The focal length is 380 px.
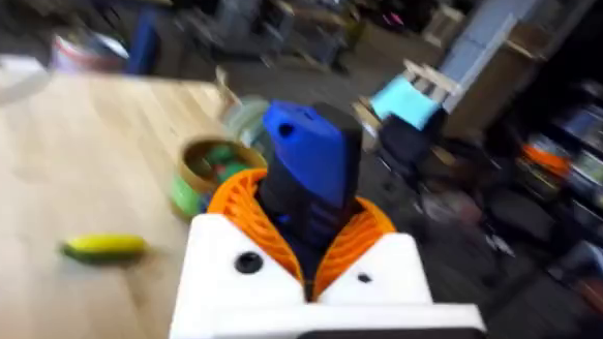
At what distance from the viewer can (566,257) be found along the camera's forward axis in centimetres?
269.8

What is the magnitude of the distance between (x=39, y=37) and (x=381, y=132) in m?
1.952

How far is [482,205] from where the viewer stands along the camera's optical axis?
89.26 inches

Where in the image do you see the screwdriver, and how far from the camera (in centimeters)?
[310, 168], 17.1 centimeters

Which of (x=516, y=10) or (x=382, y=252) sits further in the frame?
(x=516, y=10)

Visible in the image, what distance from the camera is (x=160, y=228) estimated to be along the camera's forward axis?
1.741ft

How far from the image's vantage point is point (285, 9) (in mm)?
3597

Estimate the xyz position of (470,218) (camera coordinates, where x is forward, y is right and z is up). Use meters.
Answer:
(2.902, 1.294, -0.377)

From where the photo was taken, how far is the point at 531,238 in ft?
7.236

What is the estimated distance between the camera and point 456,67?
3.344 m

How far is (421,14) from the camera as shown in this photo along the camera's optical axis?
631.7 centimetres

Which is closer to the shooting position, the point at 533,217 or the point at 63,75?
the point at 63,75

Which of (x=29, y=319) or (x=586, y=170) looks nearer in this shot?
(x=29, y=319)

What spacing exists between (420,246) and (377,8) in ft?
15.081

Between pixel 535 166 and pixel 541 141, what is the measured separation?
0.963ft

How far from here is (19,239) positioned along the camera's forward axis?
436mm

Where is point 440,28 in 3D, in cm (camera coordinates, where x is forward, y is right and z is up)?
(636.7, 235.5, 240.3)

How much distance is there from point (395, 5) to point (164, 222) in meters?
6.488
